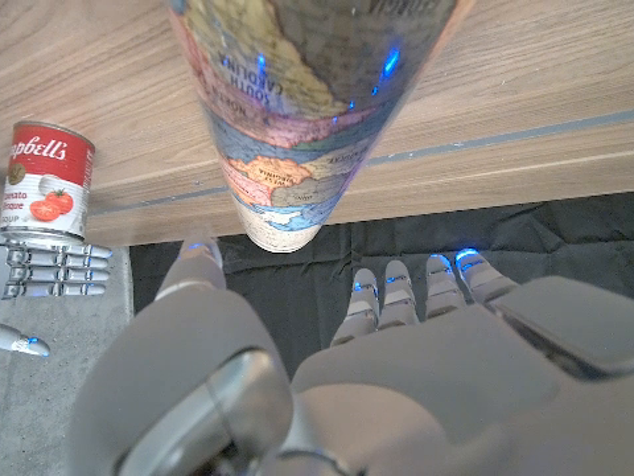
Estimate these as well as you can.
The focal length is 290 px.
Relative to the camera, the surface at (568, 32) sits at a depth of 21 cm.
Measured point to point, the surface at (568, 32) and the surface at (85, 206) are 44 cm apart.
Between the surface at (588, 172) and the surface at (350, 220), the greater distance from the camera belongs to the surface at (350, 220).
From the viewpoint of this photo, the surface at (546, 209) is 59 cm away.
